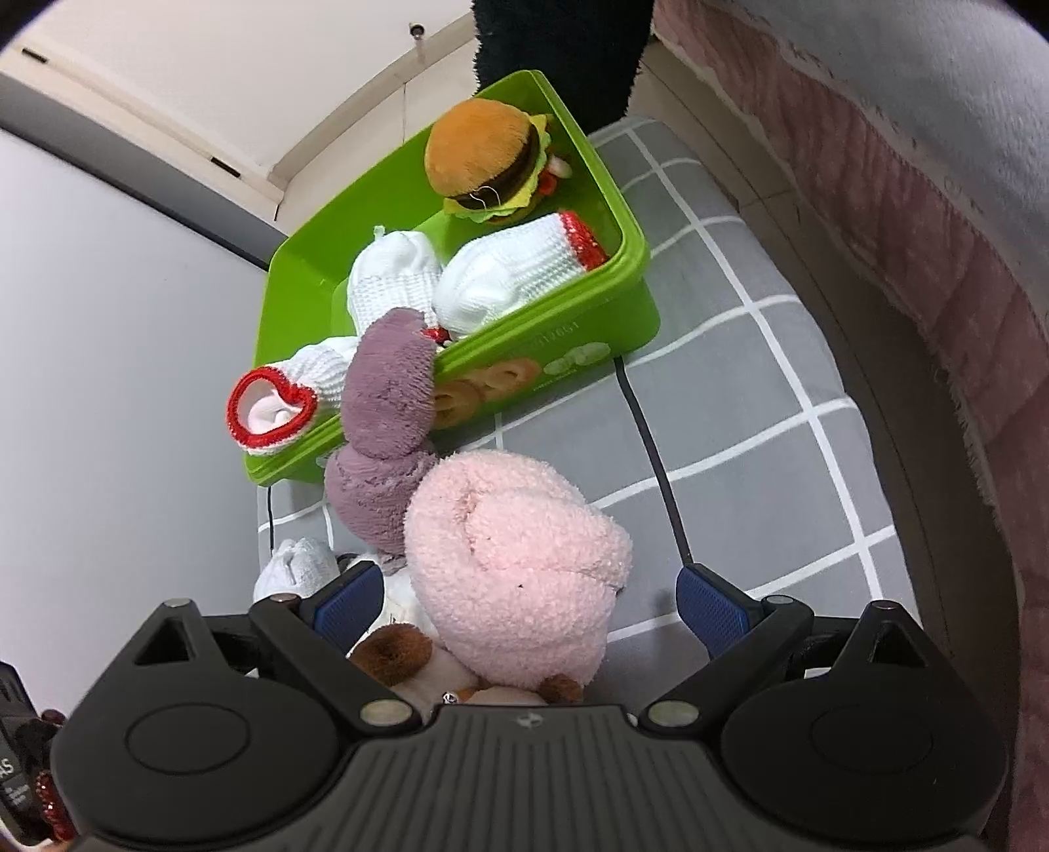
Measured across, the purple fuzzy sock near (387, 400) comes to 3.9 centimeters.
In camera coordinates, the green bin near (564, 341) has a depth of 20.2 centimeters.
Of the two, the purple fuzzy sock near (387, 400) and the plush hamburger near (489, 161), the one nearest the camera is the purple fuzzy sock.
